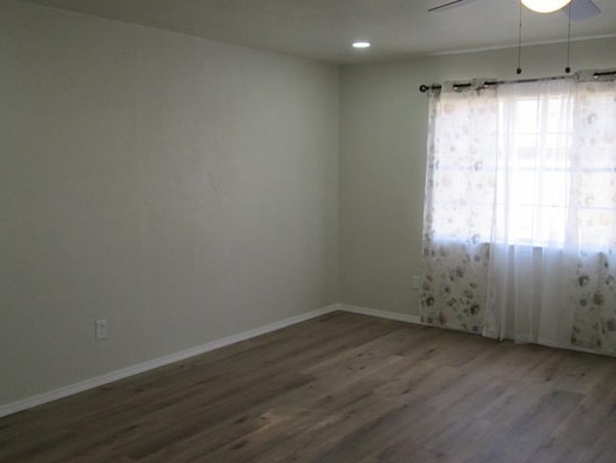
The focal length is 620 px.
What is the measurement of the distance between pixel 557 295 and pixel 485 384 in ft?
3.99

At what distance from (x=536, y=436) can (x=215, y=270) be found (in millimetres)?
2694

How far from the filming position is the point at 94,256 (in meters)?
4.14

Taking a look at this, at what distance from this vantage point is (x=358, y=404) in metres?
3.86

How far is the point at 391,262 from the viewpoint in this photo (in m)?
5.92

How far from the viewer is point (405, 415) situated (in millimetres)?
3689

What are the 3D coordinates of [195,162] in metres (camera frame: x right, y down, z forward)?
(-0.85, -0.52, 4.76)

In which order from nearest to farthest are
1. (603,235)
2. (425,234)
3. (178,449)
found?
(178,449) < (603,235) < (425,234)

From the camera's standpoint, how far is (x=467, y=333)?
213 inches

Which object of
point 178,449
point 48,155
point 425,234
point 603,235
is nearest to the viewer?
point 178,449

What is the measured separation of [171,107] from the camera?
4565 mm

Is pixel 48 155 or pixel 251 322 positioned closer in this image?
pixel 48 155

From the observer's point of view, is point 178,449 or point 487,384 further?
point 487,384

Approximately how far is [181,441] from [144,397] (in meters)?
0.72

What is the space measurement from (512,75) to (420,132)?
0.94m

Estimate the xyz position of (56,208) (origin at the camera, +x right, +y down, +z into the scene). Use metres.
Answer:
(-1.55, -0.14, 3.92)

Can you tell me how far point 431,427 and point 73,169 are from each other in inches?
106

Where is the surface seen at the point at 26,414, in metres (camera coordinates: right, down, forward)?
(-1.67, 1.08, 3.75)

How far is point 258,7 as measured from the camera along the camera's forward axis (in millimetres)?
3749

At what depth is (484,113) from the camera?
518 cm

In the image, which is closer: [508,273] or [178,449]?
[178,449]

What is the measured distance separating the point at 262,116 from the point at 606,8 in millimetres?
2738

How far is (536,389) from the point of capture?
409 cm
